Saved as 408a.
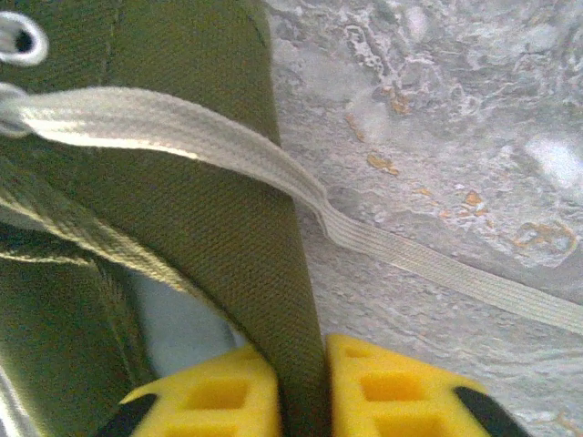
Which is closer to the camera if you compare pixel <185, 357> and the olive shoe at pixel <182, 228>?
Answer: The olive shoe at pixel <182, 228>.
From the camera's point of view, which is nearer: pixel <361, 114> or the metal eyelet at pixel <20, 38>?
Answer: The metal eyelet at pixel <20, 38>.
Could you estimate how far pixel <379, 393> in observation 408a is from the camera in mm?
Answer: Roughly 72 mm.
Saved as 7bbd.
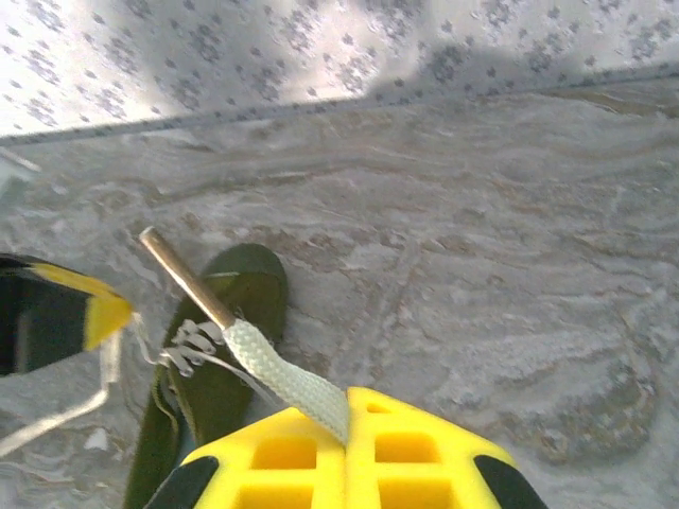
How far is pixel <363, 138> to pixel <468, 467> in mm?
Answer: Roughly 484 mm.
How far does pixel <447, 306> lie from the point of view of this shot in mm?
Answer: Roughly 371 mm.
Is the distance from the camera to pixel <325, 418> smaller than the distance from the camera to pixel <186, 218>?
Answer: Yes.
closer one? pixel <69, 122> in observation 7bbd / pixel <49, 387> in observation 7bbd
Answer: Pixel <49, 387> in observation 7bbd.
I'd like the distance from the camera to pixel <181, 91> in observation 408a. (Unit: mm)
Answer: Roughly 71 mm.
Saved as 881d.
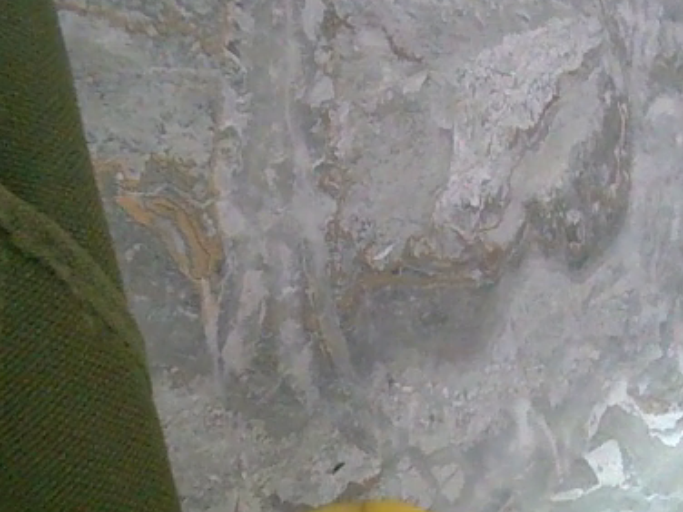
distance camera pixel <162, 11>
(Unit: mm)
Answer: Roughly 165 mm.
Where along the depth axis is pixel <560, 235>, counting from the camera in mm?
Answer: Roughly 287 mm.
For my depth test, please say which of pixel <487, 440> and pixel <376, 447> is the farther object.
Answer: Pixel <487, 440>.
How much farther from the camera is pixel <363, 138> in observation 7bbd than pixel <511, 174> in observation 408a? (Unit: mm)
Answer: 392 mm.
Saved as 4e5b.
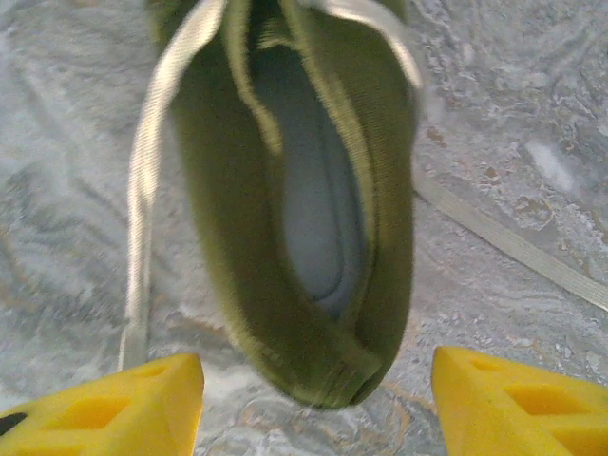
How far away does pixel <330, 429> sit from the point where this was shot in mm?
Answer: Roughly 172 mm.
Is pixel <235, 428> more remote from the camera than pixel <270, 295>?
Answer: Yes.
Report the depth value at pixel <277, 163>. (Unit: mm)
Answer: Roughly 132 mm.
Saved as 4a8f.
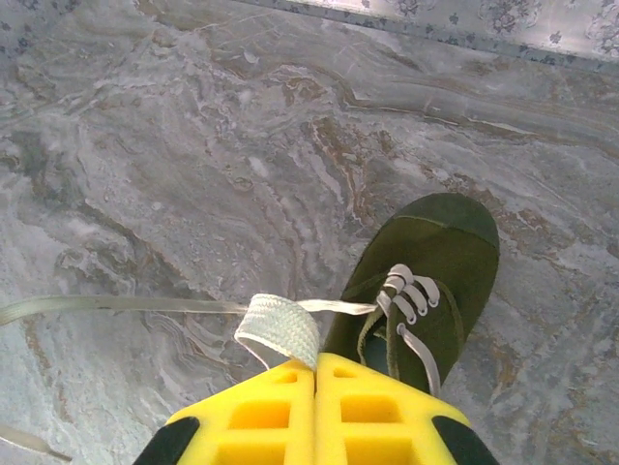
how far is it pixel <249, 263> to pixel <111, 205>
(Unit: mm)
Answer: Roughly 173 mm.
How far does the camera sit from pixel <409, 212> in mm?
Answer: Roughly 321 mm.
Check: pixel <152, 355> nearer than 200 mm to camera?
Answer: No.
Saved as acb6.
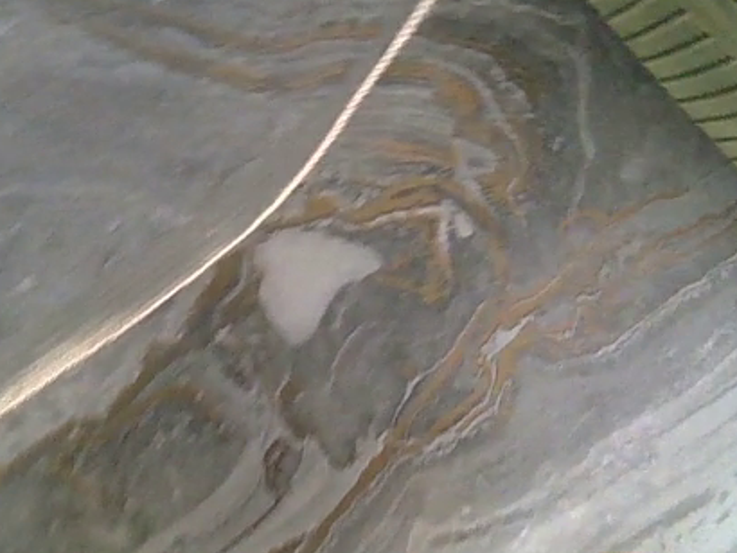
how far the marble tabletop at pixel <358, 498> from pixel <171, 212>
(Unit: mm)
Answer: Roughly 60 mm.
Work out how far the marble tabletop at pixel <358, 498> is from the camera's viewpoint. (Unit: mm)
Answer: Roughly 125 mm.
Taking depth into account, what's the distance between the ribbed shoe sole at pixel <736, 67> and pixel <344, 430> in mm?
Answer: Roughly 82 mm.
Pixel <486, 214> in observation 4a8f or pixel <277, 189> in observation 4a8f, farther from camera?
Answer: Pixel <277, 189> in observation 4a8f.
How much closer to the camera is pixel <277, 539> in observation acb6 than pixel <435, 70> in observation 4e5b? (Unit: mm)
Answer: 58 mm.
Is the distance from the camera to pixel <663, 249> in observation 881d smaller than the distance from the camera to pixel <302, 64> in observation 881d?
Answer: No.
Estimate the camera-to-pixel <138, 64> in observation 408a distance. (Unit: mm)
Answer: Roughly 68 mm.
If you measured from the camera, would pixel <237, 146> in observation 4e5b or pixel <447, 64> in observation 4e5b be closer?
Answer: Pixel <237, 146> in observation 4e5b.
